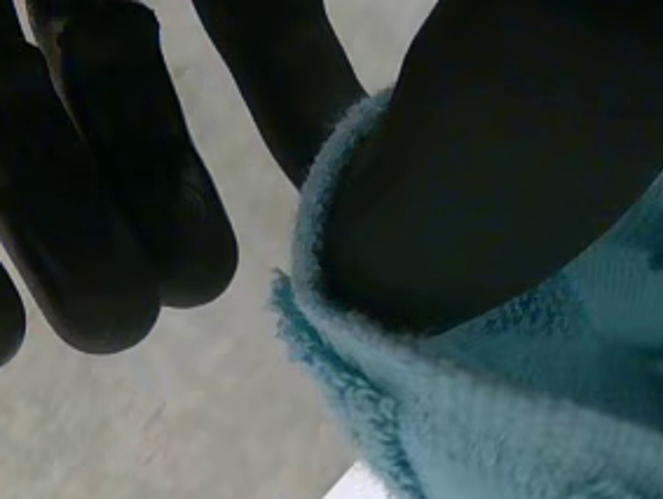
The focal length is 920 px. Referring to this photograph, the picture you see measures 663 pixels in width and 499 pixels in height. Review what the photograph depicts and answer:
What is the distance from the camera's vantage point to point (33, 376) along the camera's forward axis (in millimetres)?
654

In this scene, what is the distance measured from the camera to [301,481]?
2.367ft

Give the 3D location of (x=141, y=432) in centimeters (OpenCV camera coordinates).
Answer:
(-14.5, 13.9, 67.9)

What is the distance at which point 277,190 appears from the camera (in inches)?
29.32

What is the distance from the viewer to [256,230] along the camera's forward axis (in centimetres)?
73.4

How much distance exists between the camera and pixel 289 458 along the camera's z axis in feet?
2.363

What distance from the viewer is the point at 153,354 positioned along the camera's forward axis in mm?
690

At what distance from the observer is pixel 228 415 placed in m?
0.706

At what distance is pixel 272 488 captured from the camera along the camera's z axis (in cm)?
71.2

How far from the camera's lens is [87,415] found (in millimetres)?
665
